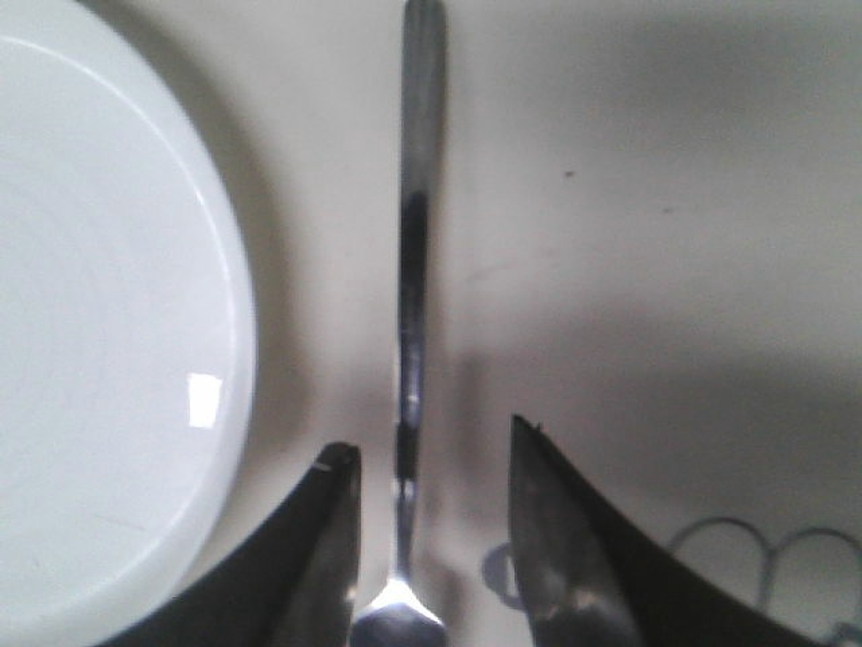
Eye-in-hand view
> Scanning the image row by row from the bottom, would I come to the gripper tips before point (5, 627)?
no
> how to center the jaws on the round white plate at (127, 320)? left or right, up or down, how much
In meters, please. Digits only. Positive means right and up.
-0.080, 0.008
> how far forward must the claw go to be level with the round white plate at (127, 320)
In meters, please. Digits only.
0.060
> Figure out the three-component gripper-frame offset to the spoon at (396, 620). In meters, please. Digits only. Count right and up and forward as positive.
-0.010, -0.052, 0.022
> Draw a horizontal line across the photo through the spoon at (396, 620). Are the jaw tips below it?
no
